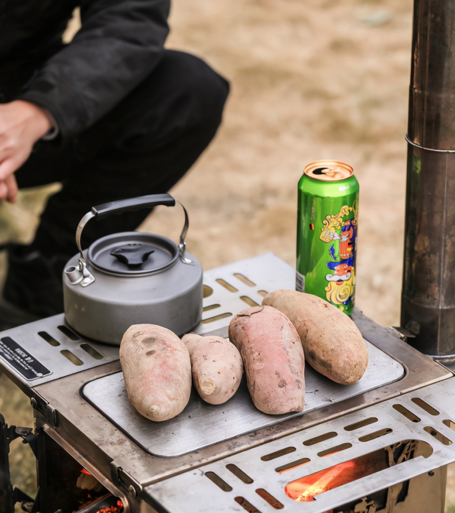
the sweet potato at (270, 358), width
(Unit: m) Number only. 0.06
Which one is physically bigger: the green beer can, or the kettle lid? green beer can
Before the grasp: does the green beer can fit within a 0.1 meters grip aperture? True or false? True
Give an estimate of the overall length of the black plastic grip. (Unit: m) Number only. 0.09
